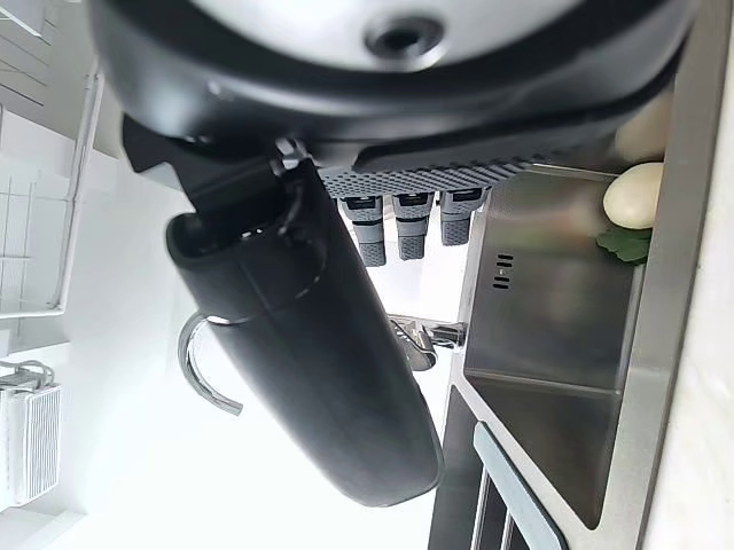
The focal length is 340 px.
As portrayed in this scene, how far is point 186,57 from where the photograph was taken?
42 millimetres

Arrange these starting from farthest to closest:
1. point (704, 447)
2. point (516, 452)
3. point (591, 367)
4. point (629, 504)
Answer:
point (591, 367), point (516, 452), point (629, 504), point (704, 447)

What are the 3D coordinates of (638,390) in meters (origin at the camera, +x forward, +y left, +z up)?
(0.150, -0.119, -0.046)

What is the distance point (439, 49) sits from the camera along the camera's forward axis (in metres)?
0.043

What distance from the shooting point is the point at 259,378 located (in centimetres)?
7.1

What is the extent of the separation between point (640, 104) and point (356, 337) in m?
0.061

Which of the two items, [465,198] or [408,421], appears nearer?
[408,421]

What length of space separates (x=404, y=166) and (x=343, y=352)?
0.123ft

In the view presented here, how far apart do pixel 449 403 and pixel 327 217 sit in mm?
488

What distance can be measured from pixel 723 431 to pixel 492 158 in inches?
5.05

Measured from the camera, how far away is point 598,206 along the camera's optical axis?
0.430 m

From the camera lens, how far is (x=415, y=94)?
4.7cm

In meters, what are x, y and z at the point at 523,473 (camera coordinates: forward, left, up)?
(0.259, -0.119, -0.142)

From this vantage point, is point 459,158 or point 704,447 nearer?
point 459,158

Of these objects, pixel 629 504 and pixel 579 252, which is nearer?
pixel 629 504

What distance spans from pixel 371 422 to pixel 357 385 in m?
0.011

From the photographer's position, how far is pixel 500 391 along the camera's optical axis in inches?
16.53

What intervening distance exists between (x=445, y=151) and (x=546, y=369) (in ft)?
1.472

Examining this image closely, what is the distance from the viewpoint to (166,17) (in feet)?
0.128

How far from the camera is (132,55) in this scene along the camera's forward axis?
0.043 meters

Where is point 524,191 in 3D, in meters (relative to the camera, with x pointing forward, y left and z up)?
(0.436, -0.201, 0.118)

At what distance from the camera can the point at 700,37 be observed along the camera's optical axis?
0.141 m

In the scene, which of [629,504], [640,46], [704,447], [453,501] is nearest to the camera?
[640,46]
